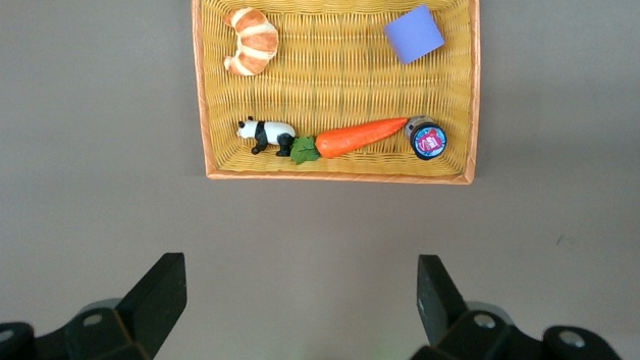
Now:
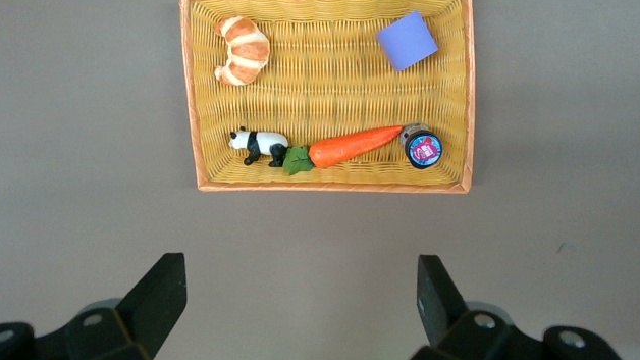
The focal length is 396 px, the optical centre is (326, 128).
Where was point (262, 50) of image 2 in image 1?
[271, 41]
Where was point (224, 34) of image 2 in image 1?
[234, 24]
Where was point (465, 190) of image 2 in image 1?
[468, 181]
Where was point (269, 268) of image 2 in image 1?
[274, 255]
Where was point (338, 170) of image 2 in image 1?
[344, 160]
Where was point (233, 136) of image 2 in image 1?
[241, 125]
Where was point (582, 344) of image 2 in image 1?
on the gripper
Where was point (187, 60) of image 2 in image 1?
[197, 50]
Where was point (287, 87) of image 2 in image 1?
[295, 78]
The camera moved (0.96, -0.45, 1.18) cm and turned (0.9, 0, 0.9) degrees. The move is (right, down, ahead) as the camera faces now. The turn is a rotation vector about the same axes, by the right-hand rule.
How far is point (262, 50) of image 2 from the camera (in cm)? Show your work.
Same point in image 1: (271, 41)
Lens distortion: small
With the camera's turn undone = (271, 41) rotated by (-0.9, 0, -0.9) degrees = (270, 48)
Shift in x = 270 - 262 = 8 px, too small to triangulate
Depth by eye ≈ 55.9 cm
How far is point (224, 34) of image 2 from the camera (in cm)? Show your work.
Same point in image 1: (234, 24)
Lens distortion: small
With the camera's turn undone = (234, 24) rotated by (-0.9, 0, -0.9) degrees = (233, 32)
Shift in x = 233 - 224 = 9 px, too small to triangulate
Depth by eye ≈ 56.5 cm
